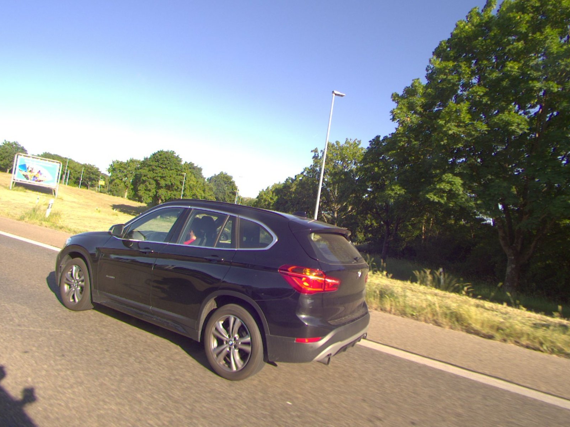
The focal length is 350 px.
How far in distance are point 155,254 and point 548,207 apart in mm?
20822

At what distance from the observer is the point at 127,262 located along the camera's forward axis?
4.08 m

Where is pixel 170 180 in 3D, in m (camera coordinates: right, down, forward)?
(-22.83, -6.18, 70.21)

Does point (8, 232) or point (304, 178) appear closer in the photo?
point (8, 232)

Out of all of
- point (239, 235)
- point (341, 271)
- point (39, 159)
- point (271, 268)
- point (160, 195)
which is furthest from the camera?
point (39, 159)

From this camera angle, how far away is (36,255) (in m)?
8.13

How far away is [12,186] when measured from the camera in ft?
251

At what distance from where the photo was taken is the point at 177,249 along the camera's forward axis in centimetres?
406

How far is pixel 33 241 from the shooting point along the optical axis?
33.8 feet

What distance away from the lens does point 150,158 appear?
2939 inches

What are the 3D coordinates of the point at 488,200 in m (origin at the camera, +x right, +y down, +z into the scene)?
(10.04, -0.63, 17.25)

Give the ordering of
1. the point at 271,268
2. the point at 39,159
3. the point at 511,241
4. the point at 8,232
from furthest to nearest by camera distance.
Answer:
1. the point at 39,159
2. the point at 511,241
3. the point at 8,232
4. the point at 271,268

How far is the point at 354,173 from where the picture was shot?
31712 millimetres

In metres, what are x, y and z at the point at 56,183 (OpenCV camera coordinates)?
(-51.54, -6.58, 80.07)

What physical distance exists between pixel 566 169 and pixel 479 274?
684 inches

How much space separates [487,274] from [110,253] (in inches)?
1288

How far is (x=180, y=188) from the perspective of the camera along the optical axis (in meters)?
71.1

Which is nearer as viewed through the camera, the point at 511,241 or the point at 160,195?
the point at 511,241

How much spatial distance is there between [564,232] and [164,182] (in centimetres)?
6378

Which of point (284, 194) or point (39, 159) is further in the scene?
point (39, 159)

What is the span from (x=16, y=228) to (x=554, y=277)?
2940 cm

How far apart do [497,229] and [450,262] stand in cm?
1633

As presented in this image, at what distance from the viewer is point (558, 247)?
21.8m
